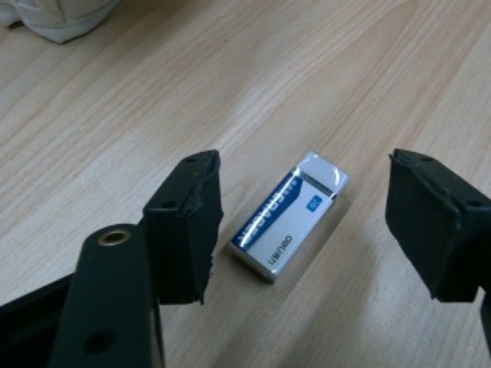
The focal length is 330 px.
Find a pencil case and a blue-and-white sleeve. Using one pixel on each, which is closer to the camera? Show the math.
Pencil case: pixel (51, 17), depth ≈ 13.1 cm
Blue-and-white sleeve: pixel (290, 215), depth ≈ 10.4 cm
Comparison: 10.4 < 13.1
Closer: blue-and-white sleeve
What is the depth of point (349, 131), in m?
0.14
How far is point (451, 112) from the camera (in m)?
0.14
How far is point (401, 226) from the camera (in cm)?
9.3
